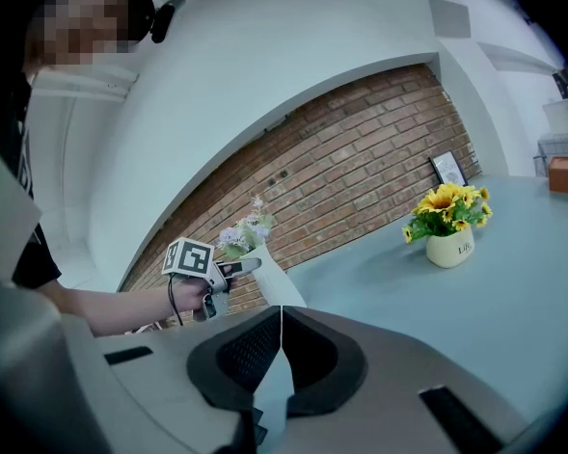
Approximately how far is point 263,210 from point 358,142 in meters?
0.566

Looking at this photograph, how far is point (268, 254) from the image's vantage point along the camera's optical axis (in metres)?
0.394

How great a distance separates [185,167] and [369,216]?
0.957 metres

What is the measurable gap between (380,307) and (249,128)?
76.7cm

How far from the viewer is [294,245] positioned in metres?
0.758

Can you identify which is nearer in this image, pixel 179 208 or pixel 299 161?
pixel 299 161

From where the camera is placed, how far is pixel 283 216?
0.740 meters

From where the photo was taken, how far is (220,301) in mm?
257

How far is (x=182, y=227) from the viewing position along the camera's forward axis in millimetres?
919

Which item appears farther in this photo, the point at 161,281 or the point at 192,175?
the point at 161,281

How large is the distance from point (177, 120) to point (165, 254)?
3.382 ft

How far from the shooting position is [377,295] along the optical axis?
30.4 cm

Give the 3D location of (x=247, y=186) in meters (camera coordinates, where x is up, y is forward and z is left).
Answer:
(0.214, 0.749, 0.192)

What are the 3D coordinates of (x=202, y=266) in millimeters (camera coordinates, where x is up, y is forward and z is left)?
(-71, 241, 149)

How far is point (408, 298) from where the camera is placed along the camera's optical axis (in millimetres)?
241

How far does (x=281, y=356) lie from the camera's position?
0.896 ft

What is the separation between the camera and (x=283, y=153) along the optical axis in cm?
67.3

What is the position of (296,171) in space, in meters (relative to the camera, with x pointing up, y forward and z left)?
(0.267, 0.678, -0.060)

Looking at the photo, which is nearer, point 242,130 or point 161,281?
point 242,130

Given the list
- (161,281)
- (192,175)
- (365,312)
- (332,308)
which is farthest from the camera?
(161,281)

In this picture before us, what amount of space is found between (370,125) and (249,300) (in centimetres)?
121.0

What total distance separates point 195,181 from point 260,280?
659mm

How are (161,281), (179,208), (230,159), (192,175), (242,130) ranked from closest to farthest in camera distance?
(242,130) → (192,175) → (230,159) → (179,208) → (161,281)
